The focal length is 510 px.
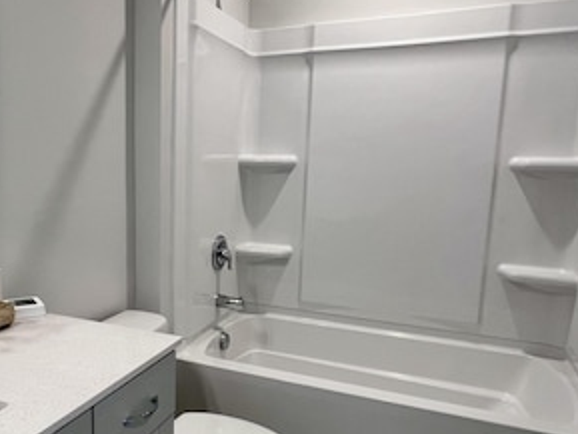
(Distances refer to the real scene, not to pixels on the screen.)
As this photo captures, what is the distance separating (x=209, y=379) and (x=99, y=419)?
114cm

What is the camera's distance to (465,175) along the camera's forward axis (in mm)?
2620

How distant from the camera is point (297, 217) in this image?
112 inches

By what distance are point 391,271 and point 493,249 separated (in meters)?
0.46

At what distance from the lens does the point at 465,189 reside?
2.62 m

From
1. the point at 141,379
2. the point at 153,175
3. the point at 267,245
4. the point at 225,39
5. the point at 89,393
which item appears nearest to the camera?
the point at 89,393

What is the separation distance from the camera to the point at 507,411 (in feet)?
8.14

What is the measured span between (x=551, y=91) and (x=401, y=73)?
0.62 m

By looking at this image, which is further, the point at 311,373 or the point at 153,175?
the point at 311,373

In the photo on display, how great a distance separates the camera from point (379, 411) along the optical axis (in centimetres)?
187

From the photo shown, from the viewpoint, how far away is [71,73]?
5.30 feet

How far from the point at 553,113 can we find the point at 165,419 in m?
2.17

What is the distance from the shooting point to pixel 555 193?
100 inches

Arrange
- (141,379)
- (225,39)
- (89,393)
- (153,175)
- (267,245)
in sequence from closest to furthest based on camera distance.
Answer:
(89,393)
(141,379)
(153,175)
(225,39)
(267,245)

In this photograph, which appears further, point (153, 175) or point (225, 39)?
point (225, 39)

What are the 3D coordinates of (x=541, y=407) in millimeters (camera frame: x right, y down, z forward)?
(1006, 800, 2347)

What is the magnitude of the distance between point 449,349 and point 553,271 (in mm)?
559

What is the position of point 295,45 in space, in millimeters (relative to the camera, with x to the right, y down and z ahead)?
(-5, -882, 2773)

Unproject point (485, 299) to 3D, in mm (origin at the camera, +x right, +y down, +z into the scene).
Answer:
(877, 397, 2628)

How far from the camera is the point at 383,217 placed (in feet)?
8.93

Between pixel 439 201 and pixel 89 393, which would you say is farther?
pixel 439 201

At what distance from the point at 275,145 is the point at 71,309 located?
1536 millimetres

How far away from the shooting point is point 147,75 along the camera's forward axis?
6.34 feet
